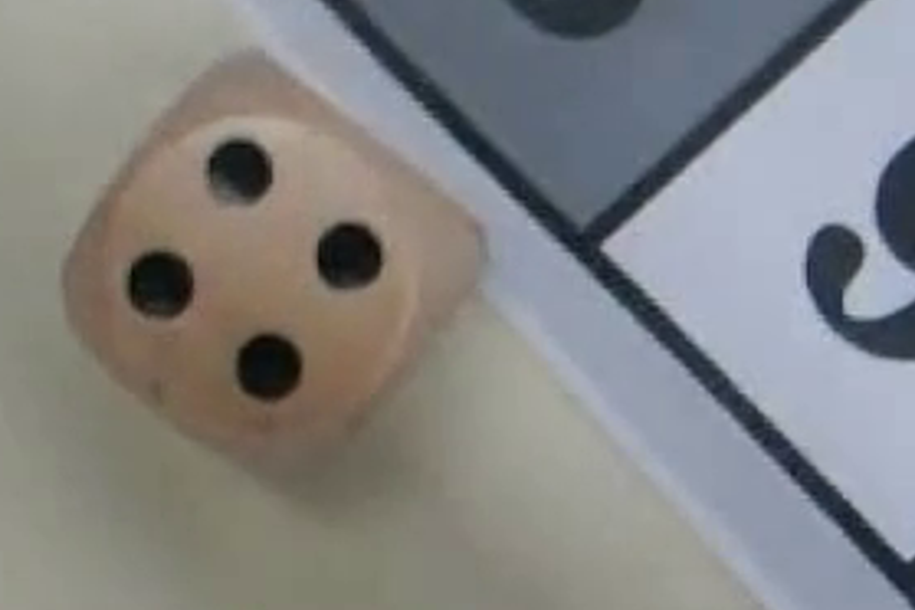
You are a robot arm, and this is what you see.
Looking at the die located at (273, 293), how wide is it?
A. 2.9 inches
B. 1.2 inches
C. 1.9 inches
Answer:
B
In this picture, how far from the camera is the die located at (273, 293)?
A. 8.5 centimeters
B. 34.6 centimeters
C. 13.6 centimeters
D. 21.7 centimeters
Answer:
C
